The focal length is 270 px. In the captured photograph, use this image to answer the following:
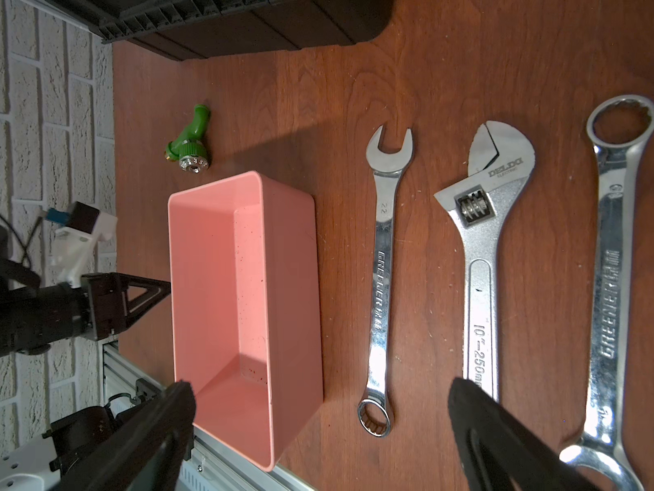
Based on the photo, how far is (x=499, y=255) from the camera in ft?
0.64

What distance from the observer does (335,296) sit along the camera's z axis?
27.9 cm

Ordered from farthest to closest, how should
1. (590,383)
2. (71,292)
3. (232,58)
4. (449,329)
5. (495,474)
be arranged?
(232,58) → (71,292) → (449,329) → (590,383) → (495,474)

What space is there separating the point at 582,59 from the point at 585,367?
178 millimetres

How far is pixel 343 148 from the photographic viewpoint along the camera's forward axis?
0.27 m

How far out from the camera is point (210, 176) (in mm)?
400

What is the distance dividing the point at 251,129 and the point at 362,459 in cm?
36.3

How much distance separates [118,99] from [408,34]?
0.65 metres

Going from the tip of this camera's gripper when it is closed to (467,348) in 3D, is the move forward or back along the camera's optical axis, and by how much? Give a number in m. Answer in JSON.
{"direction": "forward", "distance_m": 0.110}

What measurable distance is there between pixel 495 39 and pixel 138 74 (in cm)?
62.2

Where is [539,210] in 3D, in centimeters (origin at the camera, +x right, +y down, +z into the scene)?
(14.1, -2.2, 18.2)

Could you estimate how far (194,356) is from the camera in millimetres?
318

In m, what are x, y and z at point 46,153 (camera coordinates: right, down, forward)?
(-0.591, -0.180, 0.576)

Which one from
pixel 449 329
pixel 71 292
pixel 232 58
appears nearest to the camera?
pixel 449 329

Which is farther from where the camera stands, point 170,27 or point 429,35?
point 170,27

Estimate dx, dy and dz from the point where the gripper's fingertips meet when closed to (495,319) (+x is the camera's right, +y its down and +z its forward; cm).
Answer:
(11.8, -0.1, 9.8)

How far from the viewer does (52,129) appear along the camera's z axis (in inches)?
22.99

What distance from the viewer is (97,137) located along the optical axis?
2.121 feet

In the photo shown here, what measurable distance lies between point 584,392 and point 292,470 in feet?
0.98

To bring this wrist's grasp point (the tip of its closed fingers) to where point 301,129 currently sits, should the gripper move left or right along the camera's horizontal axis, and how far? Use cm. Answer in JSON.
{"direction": "left", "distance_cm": 2.8}

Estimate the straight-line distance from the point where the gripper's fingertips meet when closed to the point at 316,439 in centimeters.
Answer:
25.3

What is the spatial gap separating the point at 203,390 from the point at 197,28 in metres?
0.37

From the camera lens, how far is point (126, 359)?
0.60 metres

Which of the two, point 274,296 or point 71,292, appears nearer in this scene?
point 274,296

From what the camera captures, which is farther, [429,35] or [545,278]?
[429,35]

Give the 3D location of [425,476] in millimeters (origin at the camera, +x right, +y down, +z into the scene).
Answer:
(83, 181, 233)

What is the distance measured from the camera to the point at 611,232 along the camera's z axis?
6.22 inches
